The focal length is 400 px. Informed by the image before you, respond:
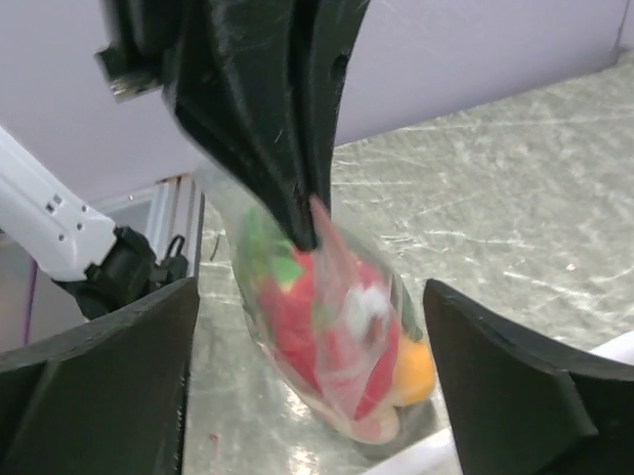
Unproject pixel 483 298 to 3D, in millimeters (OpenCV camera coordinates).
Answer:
(177, 65, 422)

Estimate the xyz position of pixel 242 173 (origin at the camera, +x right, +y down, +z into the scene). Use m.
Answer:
(-0.031, -0.027, 0.168)

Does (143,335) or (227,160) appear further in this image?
(227,160)

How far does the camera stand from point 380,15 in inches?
22.14

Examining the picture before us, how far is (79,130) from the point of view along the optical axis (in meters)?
0.625

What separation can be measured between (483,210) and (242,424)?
37.2 centimetres

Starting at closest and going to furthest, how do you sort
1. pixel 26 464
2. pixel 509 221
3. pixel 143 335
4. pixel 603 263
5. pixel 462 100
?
pixel 26 464 < pixel 143 335 < pixel 603 263 < pixel 509 221 < pixel 462 100

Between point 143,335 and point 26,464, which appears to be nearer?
point 26,464

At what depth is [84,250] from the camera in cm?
37.4

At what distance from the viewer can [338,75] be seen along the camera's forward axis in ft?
0.424

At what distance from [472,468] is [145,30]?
0.147m

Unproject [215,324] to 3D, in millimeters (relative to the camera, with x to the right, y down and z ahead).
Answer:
(-123, 105, 488)

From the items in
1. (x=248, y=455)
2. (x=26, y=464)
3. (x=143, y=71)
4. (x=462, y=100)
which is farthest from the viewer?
(x=462, y=100)

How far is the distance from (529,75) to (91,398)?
0.775 m

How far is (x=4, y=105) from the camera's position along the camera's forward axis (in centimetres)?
58.4

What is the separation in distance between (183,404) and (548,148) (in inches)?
21.93

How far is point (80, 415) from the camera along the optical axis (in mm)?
80

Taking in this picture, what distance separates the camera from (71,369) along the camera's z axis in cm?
7.7

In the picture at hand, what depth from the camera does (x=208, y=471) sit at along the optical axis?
37.9 centimetres

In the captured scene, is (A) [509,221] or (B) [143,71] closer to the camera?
(B) [143,71]

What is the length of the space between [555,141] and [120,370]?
1.989 feet

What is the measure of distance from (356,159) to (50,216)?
0.416 meters

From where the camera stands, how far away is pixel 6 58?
54.3 cm
